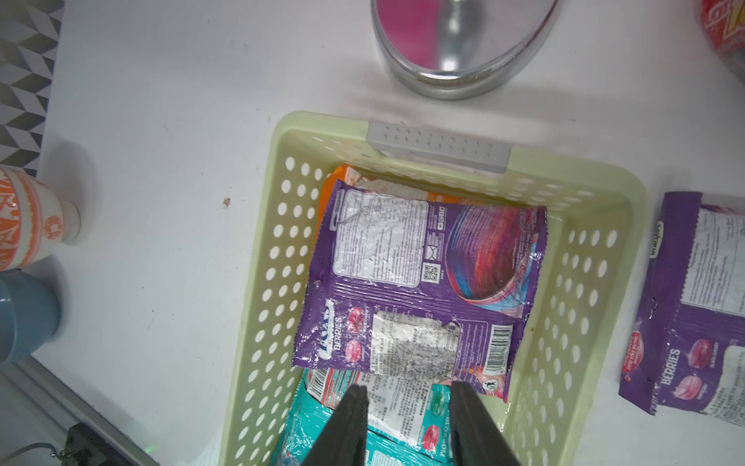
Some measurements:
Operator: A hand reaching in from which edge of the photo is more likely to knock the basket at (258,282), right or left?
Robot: left
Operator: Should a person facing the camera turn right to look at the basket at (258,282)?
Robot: yes
